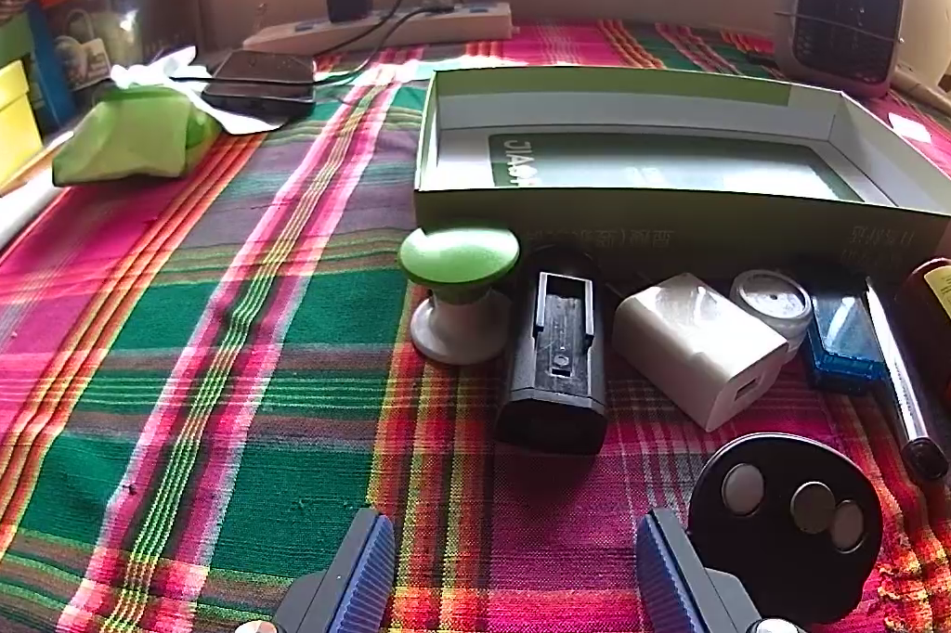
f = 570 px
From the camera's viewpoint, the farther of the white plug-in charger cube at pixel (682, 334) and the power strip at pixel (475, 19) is the power strip.
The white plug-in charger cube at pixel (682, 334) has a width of 4.4 centimeters.
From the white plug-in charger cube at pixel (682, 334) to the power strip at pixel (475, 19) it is 43.7 centimeters.
